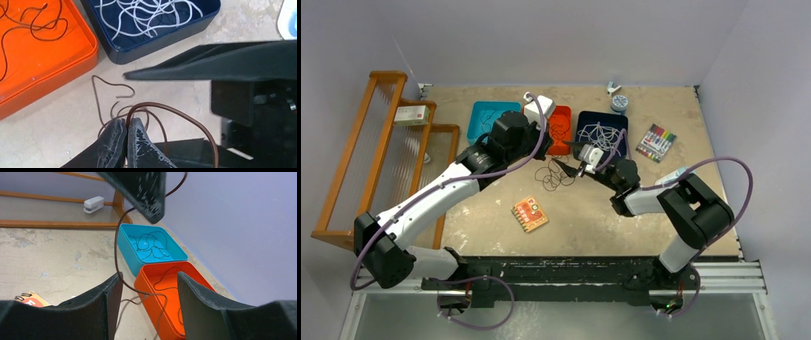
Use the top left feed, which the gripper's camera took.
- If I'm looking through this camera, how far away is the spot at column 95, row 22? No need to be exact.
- 399 millimeters
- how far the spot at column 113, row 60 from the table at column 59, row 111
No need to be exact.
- 108 millimeters
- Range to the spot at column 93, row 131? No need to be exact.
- 390 millimeters
